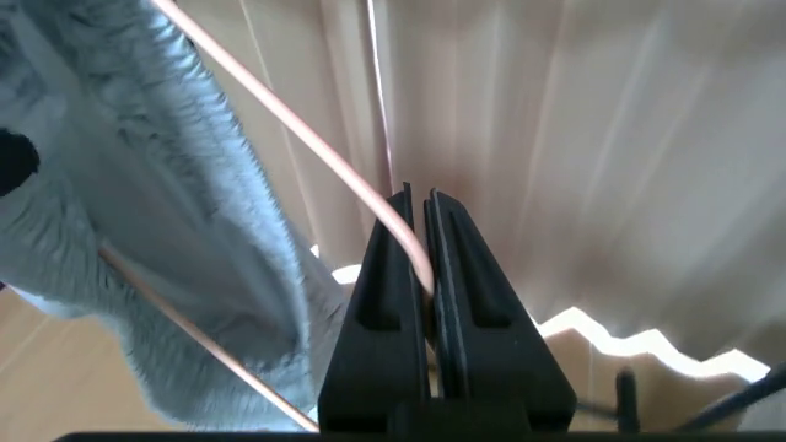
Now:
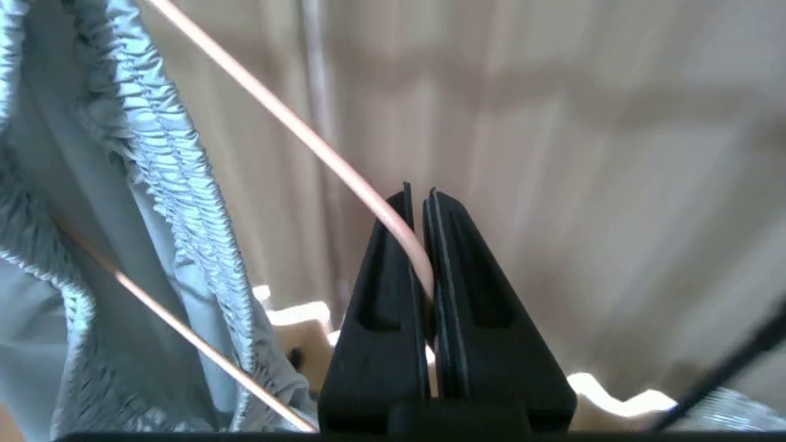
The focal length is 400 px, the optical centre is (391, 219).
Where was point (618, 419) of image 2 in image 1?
[688, 380]
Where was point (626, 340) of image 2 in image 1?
[707, 299]
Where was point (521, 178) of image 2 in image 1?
[600, 123]
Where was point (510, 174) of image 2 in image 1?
[587, 119]
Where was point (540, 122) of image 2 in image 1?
[629, 55]
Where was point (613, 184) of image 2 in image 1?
[711, 125]
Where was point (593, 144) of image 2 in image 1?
[692, 78]
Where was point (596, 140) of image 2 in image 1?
[696, 73]
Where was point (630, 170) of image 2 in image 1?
[736, 107]
